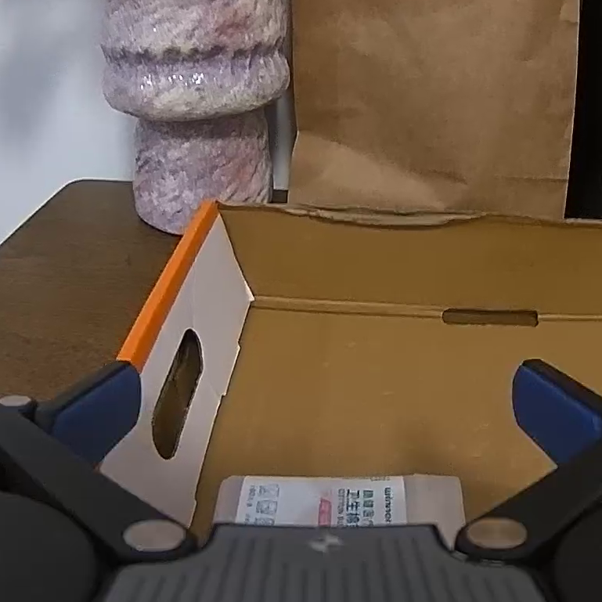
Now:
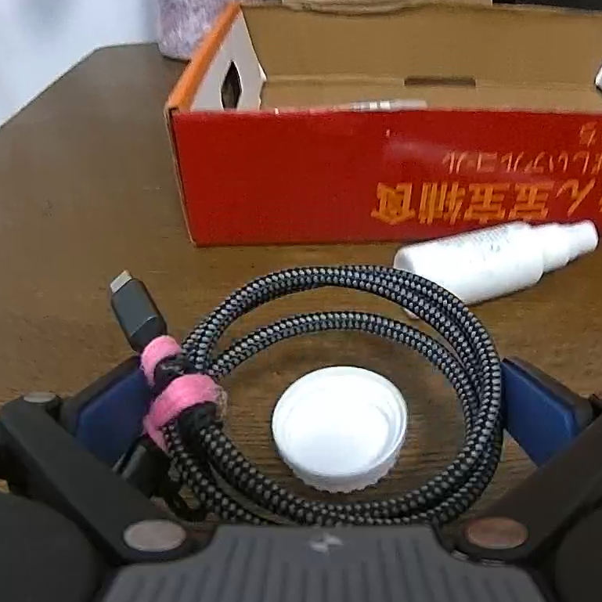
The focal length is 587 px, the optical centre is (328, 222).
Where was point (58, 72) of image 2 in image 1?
[33, 196]
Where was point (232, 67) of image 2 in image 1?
[189, 332]
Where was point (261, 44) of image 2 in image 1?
[247, 256]
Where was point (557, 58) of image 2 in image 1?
out of view
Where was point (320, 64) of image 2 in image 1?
[328, 286]
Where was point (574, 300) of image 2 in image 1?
out of view
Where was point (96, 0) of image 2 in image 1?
[73, 119]
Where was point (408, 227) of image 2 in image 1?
out of view
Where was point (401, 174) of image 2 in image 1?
out of view
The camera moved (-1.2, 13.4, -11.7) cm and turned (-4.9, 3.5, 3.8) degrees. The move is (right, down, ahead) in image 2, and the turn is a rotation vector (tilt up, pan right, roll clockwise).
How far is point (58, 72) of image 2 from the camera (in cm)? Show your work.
In image 1: (33, 196)
Lens distortion: too large to triangulate
Depth: about 65.7 cm
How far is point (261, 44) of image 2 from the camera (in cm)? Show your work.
In image 1: (247, 256)
Lens distortion: too large to triangulate
Depth: about 44.2 cm
